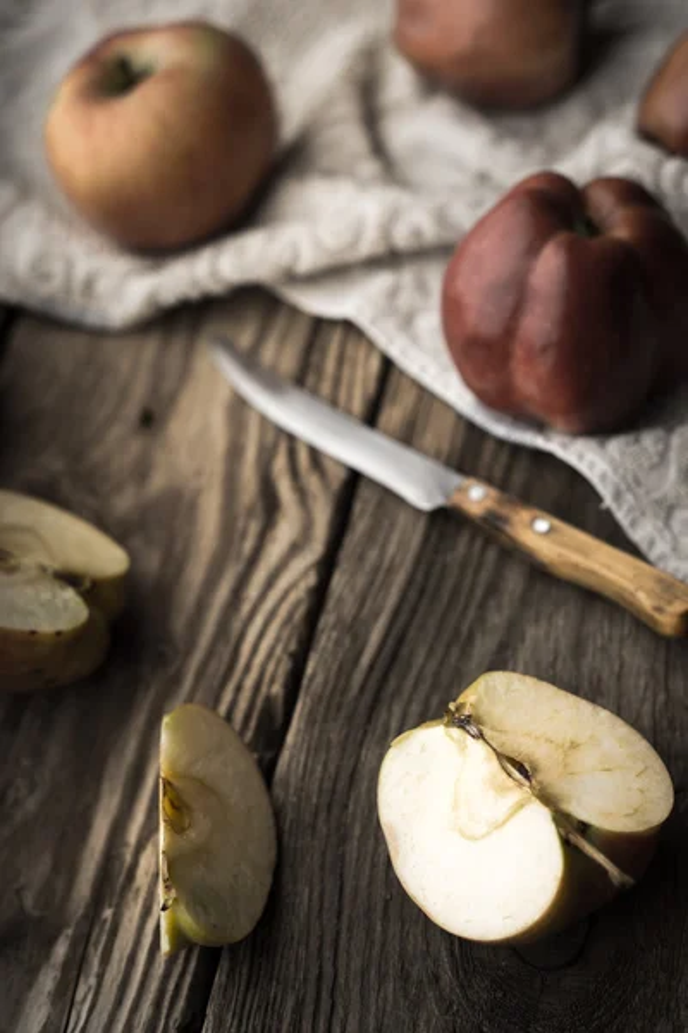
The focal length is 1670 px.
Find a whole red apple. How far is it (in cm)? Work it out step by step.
Position in the image: (162, 133)
Endpoints: (73, 202), (258, 62)
Size in the image = sqrt((258 - 73)^2 + (202 - 62)^2) = 232 px
True size: about 7.3 cm
Distance = focal length * true size / size in the image = 1670 * 7.3 / 232 = 52.5 cm
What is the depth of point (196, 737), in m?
0.398
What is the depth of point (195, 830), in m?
0.383
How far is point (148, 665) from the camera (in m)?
0.451
